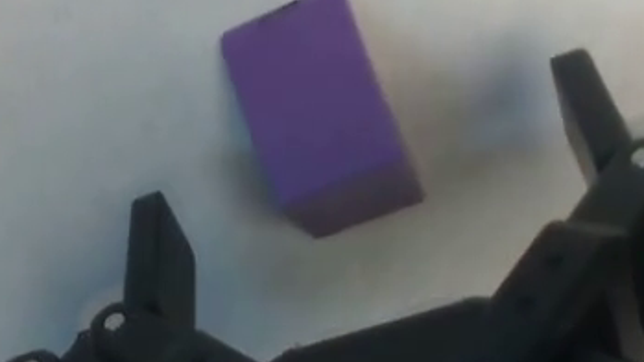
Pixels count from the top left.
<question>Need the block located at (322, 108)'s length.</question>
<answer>53mm</answer>
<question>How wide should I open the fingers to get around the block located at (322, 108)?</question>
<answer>29mm</answer>
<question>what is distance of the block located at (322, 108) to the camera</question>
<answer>235mm</answer>
